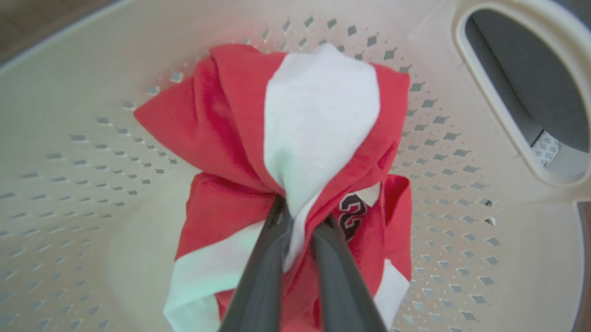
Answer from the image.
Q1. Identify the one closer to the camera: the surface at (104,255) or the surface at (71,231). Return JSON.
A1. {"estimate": "surface at (71,231)"}

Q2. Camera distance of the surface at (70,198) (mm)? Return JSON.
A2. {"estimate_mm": 129}

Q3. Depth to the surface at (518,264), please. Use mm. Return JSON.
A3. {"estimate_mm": 126}

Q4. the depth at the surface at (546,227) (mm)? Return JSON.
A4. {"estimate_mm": 118}

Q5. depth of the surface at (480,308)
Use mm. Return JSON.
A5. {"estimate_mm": 132}

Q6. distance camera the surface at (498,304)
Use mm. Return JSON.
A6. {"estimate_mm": 127}

